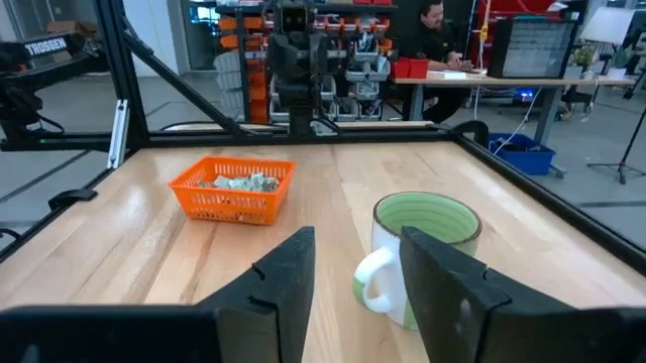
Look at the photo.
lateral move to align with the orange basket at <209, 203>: 16.5 cm to the left.
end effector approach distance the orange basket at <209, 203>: 30.0 cm.
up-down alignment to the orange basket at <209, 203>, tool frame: 12.0 cm down.
